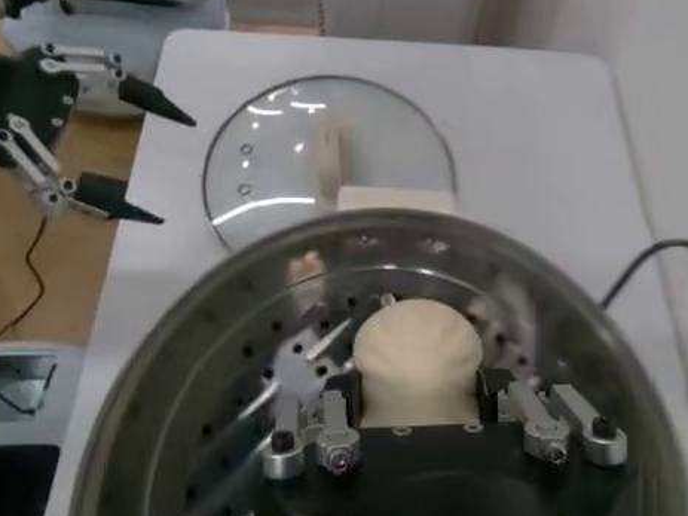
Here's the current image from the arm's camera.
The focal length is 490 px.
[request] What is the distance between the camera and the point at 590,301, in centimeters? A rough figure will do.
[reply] It's roughly 26 centimeters from the lens.
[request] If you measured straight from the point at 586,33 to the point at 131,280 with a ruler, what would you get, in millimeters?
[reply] Somewhere around 708 millimeters.
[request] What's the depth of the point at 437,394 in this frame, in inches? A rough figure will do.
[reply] Its depth is about 9 inches.
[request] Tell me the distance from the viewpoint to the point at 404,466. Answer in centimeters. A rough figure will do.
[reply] The depth is 14 centimeters.
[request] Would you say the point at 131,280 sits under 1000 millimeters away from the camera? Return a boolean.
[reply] true
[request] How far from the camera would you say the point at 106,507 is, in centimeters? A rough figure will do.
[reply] Close to 24 centimeters.
